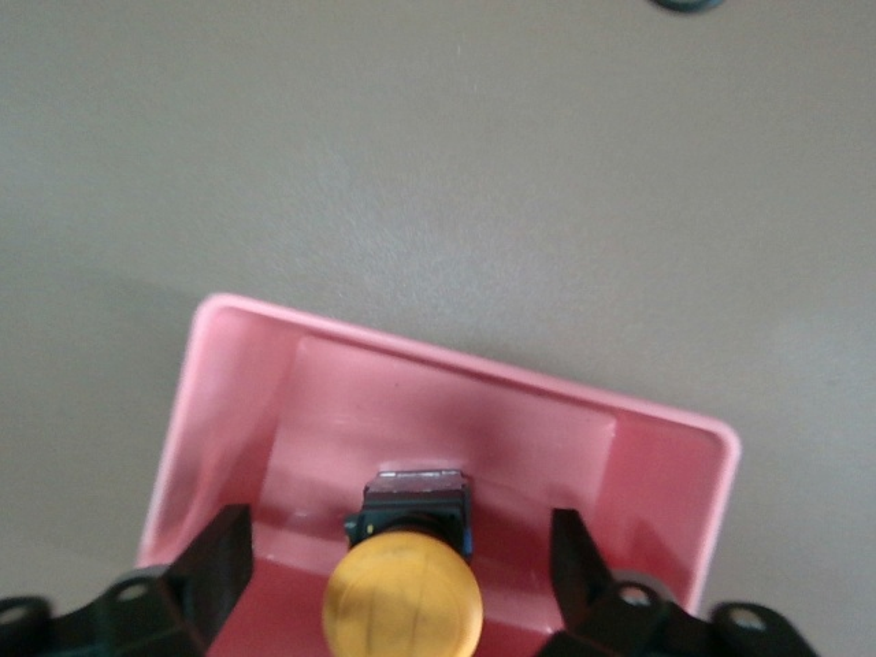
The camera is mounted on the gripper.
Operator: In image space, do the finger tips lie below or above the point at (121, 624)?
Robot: Above
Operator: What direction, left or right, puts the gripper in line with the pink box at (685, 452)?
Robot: Right
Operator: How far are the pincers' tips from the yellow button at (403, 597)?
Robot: 0.040 metres
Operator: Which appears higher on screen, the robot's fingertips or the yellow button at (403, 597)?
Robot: The robot's fingertips
